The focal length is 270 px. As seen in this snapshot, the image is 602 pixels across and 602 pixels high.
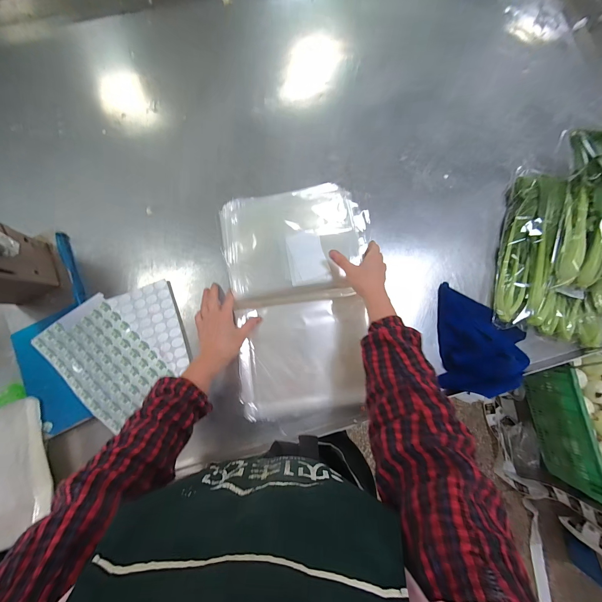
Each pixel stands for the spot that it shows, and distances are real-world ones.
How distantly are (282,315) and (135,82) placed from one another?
0.69 metres

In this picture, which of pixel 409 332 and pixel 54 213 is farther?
pixel 54 213

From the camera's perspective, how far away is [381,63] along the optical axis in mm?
673

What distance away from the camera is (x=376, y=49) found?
0.68 m

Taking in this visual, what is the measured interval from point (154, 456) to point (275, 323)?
0.27m

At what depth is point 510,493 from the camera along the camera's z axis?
3.880ft

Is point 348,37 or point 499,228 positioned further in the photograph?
point 348,37

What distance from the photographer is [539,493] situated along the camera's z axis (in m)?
1.13

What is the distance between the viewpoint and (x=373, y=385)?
1.226 ft

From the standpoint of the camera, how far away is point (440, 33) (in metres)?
0.70

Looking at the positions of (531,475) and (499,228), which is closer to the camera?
(499,228)

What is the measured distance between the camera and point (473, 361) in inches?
19.43

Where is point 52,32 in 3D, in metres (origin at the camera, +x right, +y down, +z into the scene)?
(-0.589, -0.634, 0.640)

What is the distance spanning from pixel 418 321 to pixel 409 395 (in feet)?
0.83

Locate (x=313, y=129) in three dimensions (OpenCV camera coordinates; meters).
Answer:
(0.027, -0.387, 0.611)

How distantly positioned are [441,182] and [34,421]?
0.90 m

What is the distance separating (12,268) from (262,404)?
0.47 m

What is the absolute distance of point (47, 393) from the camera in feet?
1.56

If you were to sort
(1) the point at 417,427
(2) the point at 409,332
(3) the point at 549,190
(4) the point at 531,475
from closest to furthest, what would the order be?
(1) the point at 417,427, (2) the point at 409,332, (3) the point at 549,190, (4) the point at 531,475

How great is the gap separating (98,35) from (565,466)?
1.95 metres

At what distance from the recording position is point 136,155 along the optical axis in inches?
23.81

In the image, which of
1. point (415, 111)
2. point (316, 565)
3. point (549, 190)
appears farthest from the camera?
point (415, 111)

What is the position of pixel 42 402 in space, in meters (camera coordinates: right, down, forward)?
(-0.450, 0.177, 0.471)
